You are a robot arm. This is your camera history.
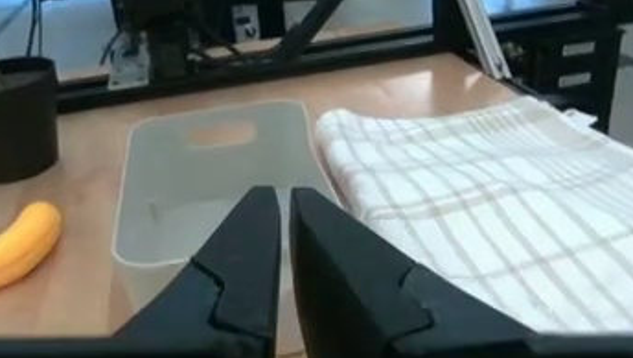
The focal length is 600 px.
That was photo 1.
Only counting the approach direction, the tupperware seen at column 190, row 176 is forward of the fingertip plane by 343 mm.
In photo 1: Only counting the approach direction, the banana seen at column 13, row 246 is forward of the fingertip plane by 278 mm.
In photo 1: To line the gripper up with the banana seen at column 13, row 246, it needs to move 171 mm left.
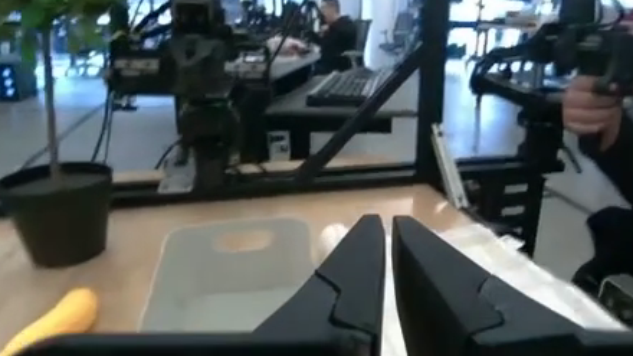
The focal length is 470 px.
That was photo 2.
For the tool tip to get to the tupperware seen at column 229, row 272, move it 131 mm left, 214 mm down and 306 mm forward.
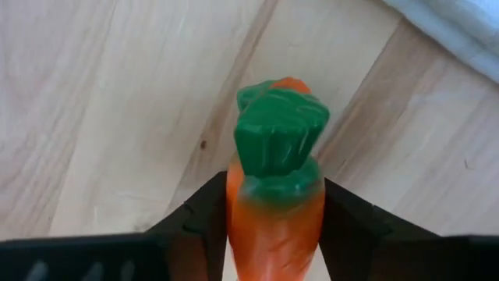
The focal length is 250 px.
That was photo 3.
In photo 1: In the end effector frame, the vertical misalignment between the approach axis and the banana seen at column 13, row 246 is 183 mm down.
